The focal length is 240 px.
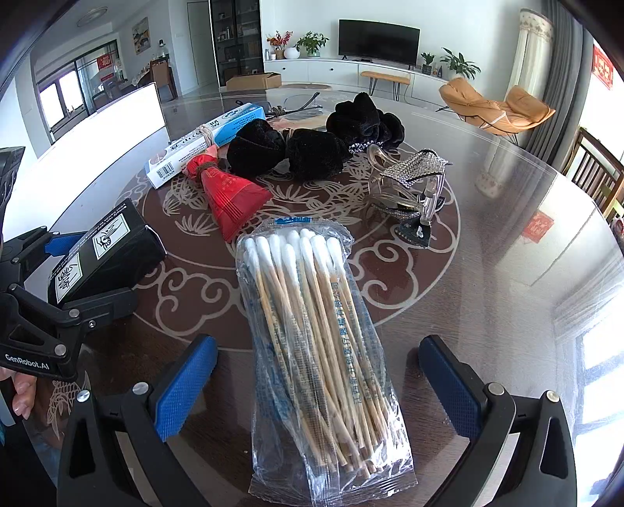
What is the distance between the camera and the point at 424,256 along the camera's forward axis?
157 millimetres

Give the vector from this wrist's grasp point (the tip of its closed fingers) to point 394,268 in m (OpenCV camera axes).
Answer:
(0.055, -0.036, 0.022)

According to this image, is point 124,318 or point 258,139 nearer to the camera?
point 124,318

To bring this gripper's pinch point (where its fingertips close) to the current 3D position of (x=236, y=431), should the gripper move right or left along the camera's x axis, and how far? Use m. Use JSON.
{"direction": "left", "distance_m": 0.037}

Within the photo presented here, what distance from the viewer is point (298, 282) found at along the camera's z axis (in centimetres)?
10.6

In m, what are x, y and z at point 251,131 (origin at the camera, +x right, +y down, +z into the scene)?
(-0.050, -0.120, 0.182)

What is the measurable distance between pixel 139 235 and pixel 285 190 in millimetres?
125

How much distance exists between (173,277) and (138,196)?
0.151 metres

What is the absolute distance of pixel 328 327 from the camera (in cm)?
9.7

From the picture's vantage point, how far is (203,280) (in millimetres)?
146

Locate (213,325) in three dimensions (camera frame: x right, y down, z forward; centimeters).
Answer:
(-5.5, 3.3, 12.9)

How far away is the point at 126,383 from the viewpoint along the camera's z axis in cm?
10.5

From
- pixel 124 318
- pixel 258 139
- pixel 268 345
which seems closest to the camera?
pixel 268 345

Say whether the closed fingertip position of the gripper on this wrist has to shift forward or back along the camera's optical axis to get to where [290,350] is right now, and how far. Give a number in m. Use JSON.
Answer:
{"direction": "back", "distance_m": 0.038}

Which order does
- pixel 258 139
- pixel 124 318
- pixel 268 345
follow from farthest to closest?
pixel 258 139 > pixel 124 318 > pixel 268 345

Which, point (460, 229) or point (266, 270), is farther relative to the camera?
point (460, 229)

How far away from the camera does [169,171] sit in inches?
8.50

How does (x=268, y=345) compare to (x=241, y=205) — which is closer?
(x=268, y=345)

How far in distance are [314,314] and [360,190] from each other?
13.8 centimetres

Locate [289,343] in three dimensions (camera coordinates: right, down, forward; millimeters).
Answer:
(-8, 30, 92)

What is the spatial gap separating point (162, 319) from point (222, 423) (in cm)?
7.5

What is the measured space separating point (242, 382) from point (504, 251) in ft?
0.739

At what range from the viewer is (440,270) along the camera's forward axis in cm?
15.1

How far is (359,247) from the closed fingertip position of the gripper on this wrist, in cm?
6.9

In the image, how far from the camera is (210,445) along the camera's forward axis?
90 mm

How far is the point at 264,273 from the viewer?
0.351 ft

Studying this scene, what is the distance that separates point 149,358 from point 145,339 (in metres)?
0.013
